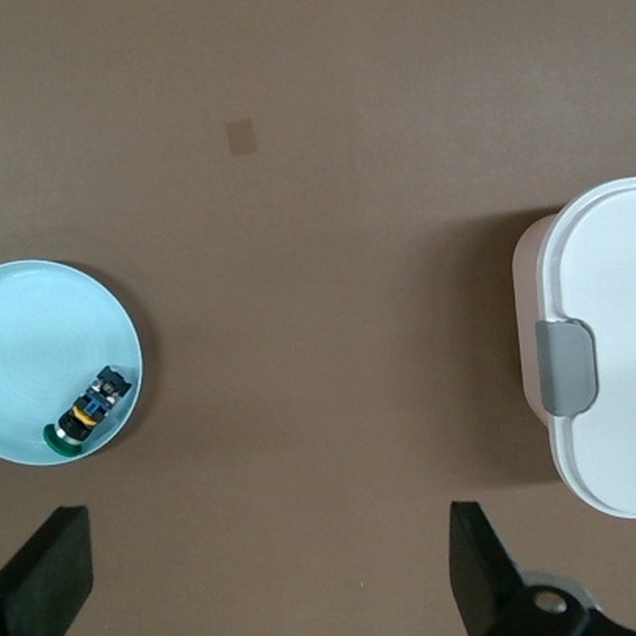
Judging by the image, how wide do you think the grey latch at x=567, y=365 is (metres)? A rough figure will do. About 0.04 metres
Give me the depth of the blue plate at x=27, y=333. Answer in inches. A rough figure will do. About 22 inches
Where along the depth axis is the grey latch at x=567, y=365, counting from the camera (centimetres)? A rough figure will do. About 40 centimetres
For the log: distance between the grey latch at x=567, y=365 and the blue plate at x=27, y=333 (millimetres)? About 452 millimetres
